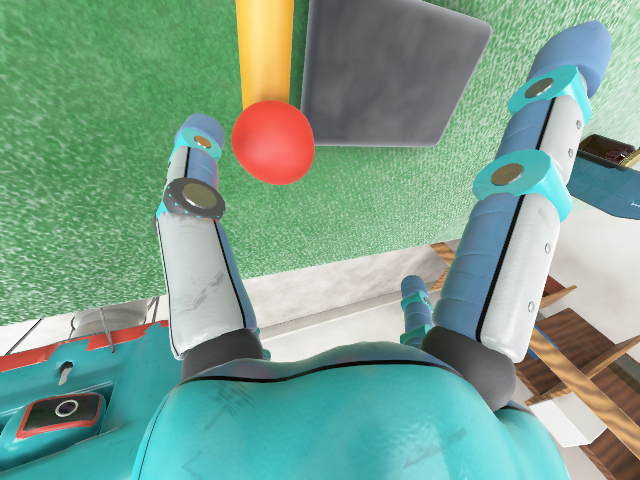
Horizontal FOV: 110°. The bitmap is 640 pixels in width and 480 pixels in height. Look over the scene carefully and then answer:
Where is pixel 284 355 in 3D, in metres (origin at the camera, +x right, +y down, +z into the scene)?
(-0.335, 1.091, 2.122)

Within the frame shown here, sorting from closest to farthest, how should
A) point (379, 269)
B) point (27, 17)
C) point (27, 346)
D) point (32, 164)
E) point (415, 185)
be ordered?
point (27, 17), point (32, 164), point (415, 185), point (27, 346), point (379, 269)

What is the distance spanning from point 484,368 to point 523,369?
2274 mm

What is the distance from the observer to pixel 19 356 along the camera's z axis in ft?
1.355

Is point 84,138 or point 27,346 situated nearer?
point 84,138

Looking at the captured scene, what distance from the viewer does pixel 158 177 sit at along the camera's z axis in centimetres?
25.5

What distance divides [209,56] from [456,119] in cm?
34.5

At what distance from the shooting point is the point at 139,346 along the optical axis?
1.484 feet

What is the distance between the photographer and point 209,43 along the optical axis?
0.197m

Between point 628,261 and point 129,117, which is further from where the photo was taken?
point 628,261

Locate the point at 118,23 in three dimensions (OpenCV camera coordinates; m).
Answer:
(-0.155, -0.166, 0.172)

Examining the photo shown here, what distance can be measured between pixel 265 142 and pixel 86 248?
322mm

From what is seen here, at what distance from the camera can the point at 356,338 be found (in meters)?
2.351

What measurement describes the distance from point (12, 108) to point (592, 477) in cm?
354.9

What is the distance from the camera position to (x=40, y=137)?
0.199 meters

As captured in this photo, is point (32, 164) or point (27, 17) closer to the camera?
point (27, 17)

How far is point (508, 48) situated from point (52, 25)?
1.565 feet

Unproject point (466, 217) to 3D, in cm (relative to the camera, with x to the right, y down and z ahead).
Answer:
(37.0, -5.7, 56.8)

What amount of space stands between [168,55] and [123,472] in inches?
19.45

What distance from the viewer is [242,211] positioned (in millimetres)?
324

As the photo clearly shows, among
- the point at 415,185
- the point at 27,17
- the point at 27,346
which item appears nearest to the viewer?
the point at 27,17

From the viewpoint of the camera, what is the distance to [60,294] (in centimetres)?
30.9

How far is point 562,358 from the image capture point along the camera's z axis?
680 millimetres
